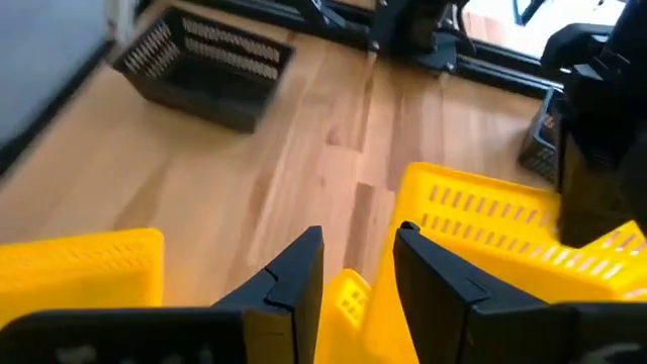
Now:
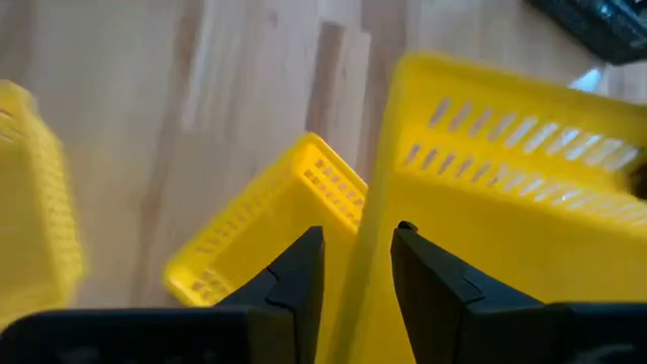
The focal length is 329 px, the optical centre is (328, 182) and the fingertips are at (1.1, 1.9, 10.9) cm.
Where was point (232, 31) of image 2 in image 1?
[291, 191]
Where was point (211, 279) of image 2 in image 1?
out of view
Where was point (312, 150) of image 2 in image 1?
[350, 282]
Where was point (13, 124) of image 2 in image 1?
[146, 256]
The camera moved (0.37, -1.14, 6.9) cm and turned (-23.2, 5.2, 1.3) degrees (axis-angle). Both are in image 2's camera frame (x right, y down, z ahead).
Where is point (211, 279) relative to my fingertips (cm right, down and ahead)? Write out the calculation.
Same point in image 1: out of view, so can't triangulate
Depth ≈ 20.9 cm
Right of the camera = (x - centre x) × depth / focal length = (211 - 328) × 20.9 / 329 = -7.4 cm
Down from the camera = (y - centre y) × depth / focal length = (279 - 182) × 20.9 / 329 = 6.2 cm
Offset = (right, down, depth) - fingertips = (-7.4, 6.2, 20.9) - (1.1, 1.9, 10.9) = (-8.5, 4.3, 10.0) cm
Between the fingers? no
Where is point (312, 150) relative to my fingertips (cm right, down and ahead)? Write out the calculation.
Same point in image 1: (350, 282)
Lens distortion: small
Corrected for the turn = (350, 282) rotated by (23.2, -5.2, -1.3) degrees = (320, 145)
Disparity in x = 320 - 312 = 8 px, too small to triangulate
Depth ≈ 20.0 cm
Right of the camera = (x - centre x) × depth / focal length = (312 - 328) × 20.0 / 329 = -1.0 cm
Down from the camera = (y - centre y) × depth / focal length = (150 - 182) × 20.0 / 329 = -1.9 cm
Offset = (right, down, depth) - fingertips = (-1.0, -1.9, 20.0) - (1.1, 1.9, 10.9) = (-2.1, -3.8, 9.1) cm
Between the fingers? no
